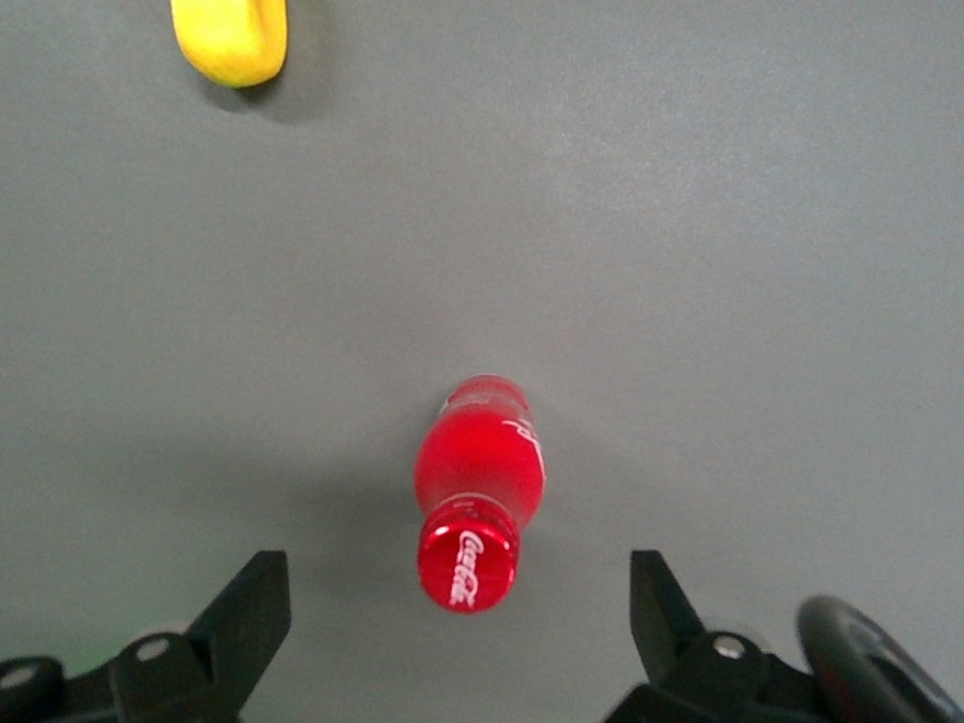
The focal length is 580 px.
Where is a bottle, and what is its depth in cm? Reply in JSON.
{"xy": [484, 458], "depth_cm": 18.7}
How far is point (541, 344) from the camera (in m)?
0.326
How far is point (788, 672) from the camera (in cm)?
9.7
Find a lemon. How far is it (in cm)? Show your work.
Location: (229, 38)
Edge pixels: (178, 44), (288, 44)
Apparent span = 288 - 178 = 110 px
Physical span ≈ 5.0 cm
Depth = focal length × physical span / apparent span = 580 × 5.0 / 110 = 26.4 cm
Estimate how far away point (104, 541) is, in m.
0.339
